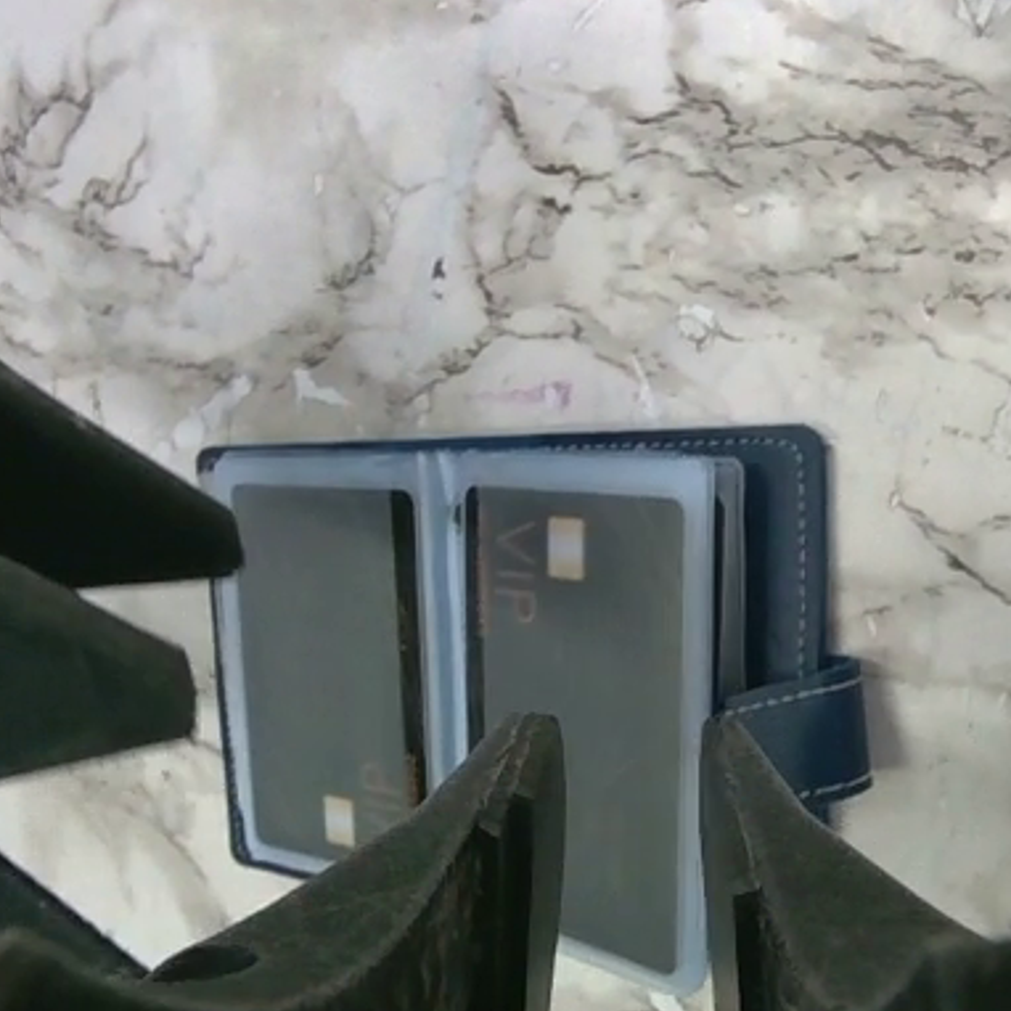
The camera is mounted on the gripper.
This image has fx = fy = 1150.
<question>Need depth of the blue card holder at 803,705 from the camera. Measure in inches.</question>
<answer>7.5 inches.</answer>
